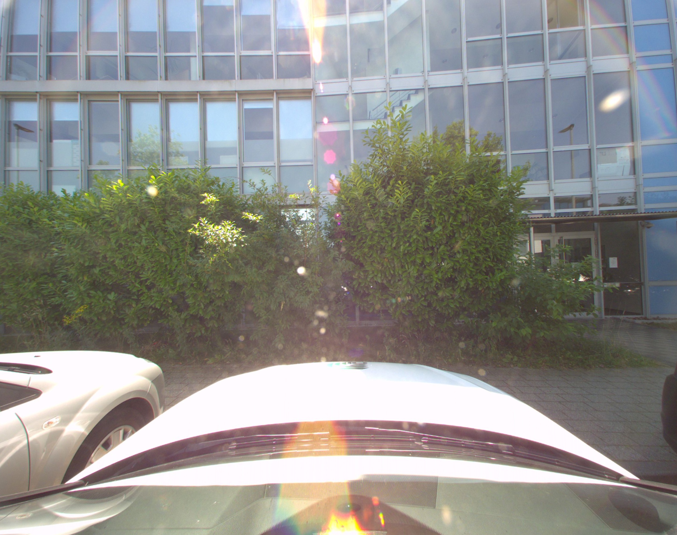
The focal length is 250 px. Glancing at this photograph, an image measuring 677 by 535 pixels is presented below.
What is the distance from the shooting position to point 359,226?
3960 mm

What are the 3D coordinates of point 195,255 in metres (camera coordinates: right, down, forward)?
(-2.36, -0.17, 4.05)

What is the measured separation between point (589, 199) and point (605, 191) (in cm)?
43

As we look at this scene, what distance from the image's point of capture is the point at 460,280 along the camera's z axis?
3777 mm

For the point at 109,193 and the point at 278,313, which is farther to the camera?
the point at 109,193

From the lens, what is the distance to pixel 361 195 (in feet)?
13.5

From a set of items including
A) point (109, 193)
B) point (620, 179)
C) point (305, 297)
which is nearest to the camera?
point (305, 297)

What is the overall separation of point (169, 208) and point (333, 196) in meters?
2.60

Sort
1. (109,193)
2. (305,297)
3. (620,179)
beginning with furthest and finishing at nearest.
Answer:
(620,179), (109,193), (305,297)

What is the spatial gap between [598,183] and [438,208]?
7.62 metres

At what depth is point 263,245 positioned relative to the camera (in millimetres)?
4068

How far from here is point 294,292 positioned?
371 cm

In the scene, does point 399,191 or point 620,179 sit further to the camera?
point 620,179

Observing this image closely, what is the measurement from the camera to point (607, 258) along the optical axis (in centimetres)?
752

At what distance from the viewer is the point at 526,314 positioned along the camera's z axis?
429 cm

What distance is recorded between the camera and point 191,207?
4.12m

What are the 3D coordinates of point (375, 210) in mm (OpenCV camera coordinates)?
(474, -803, 3739)

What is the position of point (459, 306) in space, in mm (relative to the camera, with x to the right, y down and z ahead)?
(1995, 683, 4339)

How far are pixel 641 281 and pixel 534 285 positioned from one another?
643 centimetres

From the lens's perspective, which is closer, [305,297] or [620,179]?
[305,297]

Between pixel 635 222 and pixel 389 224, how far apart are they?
29.0 ft

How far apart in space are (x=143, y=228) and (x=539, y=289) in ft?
20.5

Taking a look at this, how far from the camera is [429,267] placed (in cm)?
382
